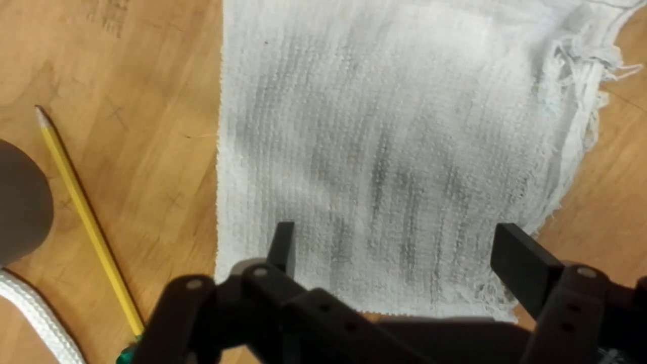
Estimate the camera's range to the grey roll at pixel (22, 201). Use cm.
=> 24.4 centimetres.
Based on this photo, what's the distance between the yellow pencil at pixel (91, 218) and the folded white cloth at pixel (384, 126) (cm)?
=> 20.9 centimetres.
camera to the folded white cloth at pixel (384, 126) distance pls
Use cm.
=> 22.3 centimetres.
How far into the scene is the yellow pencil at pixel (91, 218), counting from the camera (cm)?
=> 25.8 centimetres.
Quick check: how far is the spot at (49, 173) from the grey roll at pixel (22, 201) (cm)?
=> 2.4 centimetres.
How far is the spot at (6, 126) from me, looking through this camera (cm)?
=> 24.8 centimetres.
